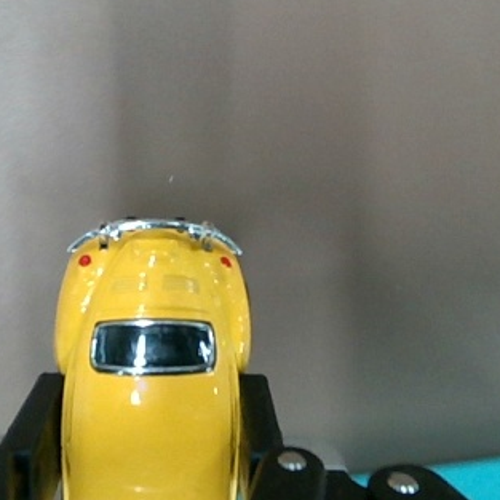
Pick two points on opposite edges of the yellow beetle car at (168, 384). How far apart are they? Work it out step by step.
Real size ~ 3.7 cm
Edge pixels: (64, 384), (238, 384)
Size in pixels = 238 - 64 = 174 px
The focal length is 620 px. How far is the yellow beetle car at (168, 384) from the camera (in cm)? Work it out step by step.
Depth = focal length * real size / size in pixels = 620 * 3.7 / 174 = 13.2 cm
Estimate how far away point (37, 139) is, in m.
0.251
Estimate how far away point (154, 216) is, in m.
0.263
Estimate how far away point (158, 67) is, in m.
0.255
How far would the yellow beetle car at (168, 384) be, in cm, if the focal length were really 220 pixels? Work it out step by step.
Depth = focal length * real size / size in pixels = 220 * 3.7 / 174 = 4.7 cm
